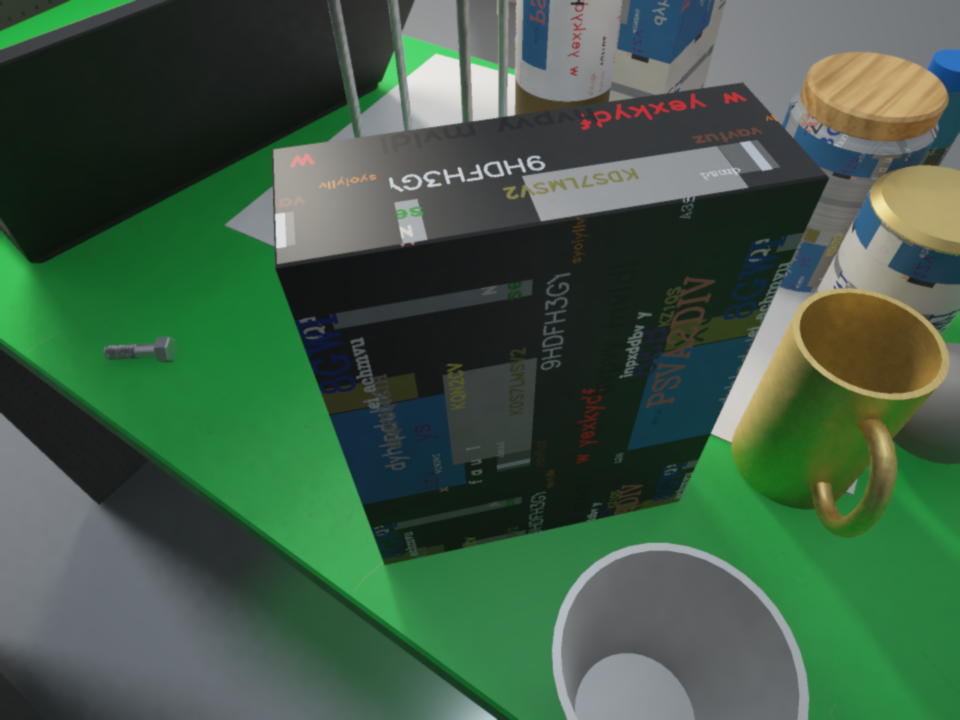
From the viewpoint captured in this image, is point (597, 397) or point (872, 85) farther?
point (872, 85)

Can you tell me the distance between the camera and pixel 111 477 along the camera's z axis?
118.5cm

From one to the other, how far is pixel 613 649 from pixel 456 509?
3.91 inches

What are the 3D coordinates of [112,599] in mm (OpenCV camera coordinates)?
(-604, 393, 1082)

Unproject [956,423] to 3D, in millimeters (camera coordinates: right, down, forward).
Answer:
(243, 32, 336)

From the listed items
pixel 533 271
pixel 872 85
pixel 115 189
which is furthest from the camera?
pixel 115 189

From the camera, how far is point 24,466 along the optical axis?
1244 millimetres

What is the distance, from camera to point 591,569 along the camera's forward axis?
0.814ft

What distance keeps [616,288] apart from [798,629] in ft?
0.72

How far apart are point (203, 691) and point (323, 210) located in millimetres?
1032

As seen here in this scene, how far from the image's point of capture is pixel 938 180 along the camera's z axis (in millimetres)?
365

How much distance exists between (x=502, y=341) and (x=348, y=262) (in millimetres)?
65

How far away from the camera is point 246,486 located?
0.38m

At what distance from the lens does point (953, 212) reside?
348mm

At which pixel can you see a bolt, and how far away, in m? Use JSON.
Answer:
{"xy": [147, 350], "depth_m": 0.435}

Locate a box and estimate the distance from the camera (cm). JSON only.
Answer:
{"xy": [536, 303], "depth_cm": 21.6}

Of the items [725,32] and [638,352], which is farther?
[725,32]

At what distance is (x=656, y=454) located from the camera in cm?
31.8

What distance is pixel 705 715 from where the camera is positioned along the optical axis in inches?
11.37
